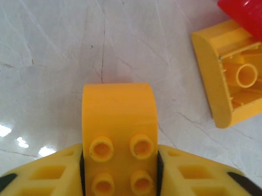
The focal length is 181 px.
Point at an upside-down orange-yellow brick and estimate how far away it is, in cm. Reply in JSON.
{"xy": [232, 81], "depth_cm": 9.8}
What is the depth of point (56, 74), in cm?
10.4
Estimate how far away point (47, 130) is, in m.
0.107
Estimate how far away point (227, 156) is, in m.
0.128
